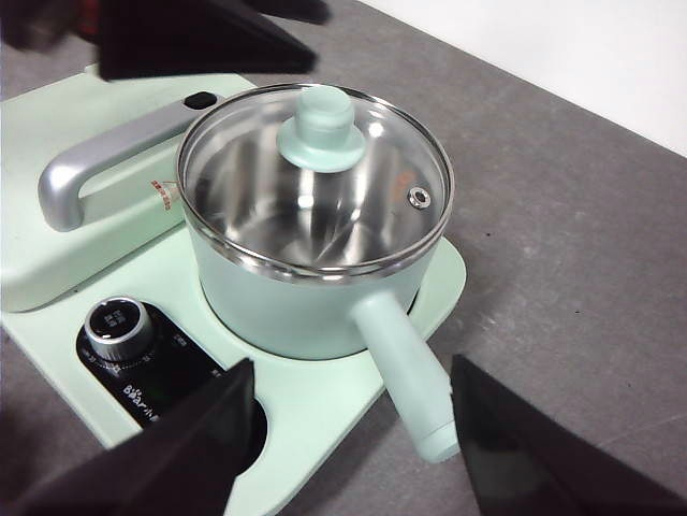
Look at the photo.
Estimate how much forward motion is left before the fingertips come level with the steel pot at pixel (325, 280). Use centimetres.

approximately 11.1 cm

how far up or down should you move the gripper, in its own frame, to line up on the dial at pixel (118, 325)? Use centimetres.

down by 6.4 cm

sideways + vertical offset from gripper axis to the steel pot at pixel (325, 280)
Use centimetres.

left by 1.3 cm, then down by 2.4 cm

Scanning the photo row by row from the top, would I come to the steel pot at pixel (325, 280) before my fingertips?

yes

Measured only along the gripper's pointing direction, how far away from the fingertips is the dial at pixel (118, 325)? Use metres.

approximately 0.139 m

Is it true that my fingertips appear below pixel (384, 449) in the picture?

no

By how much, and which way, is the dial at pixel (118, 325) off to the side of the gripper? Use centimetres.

left by 13.3 cm

